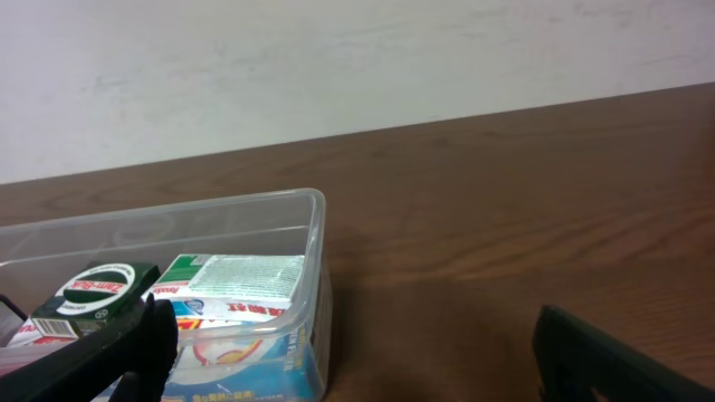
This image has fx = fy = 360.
Q: Say how far the tool tip is from the small dark green Zam-Buk box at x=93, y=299. I need it in centimeters. A rough figure will do. Use a full sentence.
A: Measured at the fingertips, my distance to the small dark green Zam-Buk box is 27 cm.
Q: Tell me whether the container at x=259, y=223 is left or right of the end effector. Use a full sentence.
A: With respect to the fingers, the container is located on the left.
Q: Moving forward 40 cm along where it's aimed, does the hand stay short of the container?
A: Nope.
